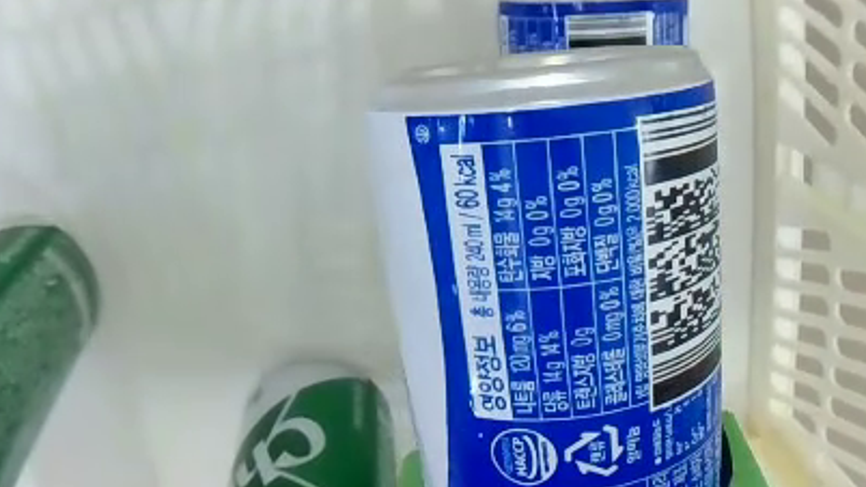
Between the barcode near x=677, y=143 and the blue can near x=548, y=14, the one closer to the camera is the barcode.
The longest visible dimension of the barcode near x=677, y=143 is 40 mm.
